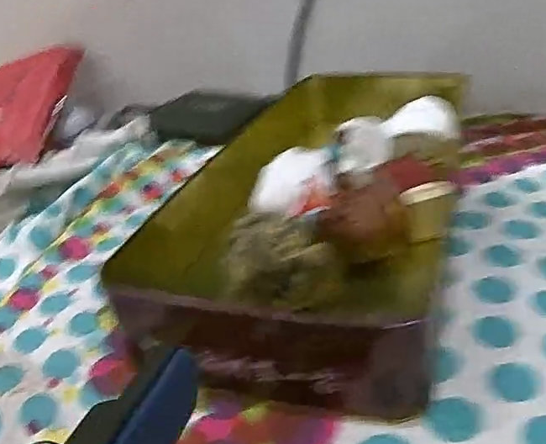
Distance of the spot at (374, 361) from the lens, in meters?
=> 0.186
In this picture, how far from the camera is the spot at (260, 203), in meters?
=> 0.318
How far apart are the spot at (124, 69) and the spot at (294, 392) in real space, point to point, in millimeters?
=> 526
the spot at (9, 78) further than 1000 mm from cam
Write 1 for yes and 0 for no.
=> 0
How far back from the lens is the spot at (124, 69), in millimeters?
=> 622
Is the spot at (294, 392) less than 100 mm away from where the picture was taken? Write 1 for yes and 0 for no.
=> 0
